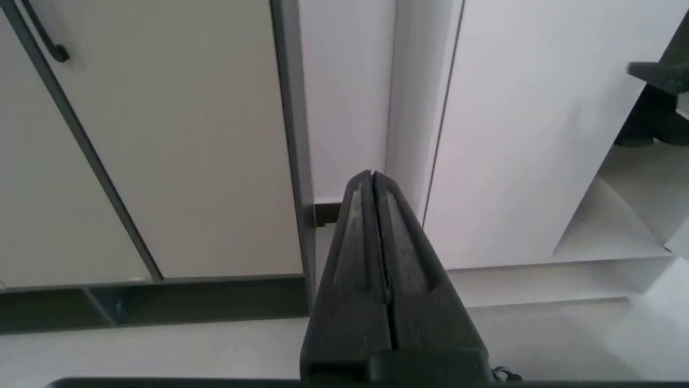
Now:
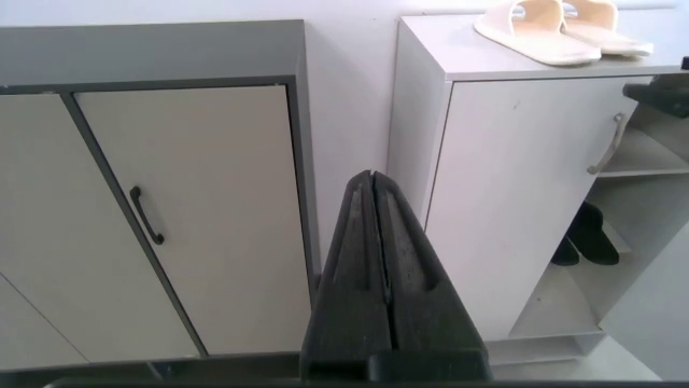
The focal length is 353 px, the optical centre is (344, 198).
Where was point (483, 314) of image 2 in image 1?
[529, 214]
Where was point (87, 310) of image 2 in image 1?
out of view
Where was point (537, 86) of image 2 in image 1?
out of view
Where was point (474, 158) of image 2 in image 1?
out of view
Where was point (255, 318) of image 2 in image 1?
[224, 213]
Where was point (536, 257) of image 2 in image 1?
[612, 104]
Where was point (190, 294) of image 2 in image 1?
[125, 155]
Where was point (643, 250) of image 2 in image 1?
out of view
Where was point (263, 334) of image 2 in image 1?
[236, 245]
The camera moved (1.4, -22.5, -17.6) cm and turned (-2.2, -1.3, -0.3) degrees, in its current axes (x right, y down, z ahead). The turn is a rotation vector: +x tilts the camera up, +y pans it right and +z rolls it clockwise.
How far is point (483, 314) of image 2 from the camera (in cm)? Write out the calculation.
In image 1: (529, 214)
Lens distortion: small
Without the rotation = (529, 214) rotated by (2.2, 1.3, 0.3) degrees = (539, 202)
Shift in y = 202 - 314 = -112 px
Pixels from centre = 202 - 198 = 4 px
Depth = (focal length * move down - pixels from centre * move ahead) / shift = (353 * (-22.5) - 4 * (-17.6)) / (-112) = (-7942.5 - (-70.4)) / (-112) = -7872.1 / (-112) = 70.3 cm
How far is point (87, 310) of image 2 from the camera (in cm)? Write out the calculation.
In image 1: out of view, so can't triangulate
Depth by eye ≈ 59.1 cm
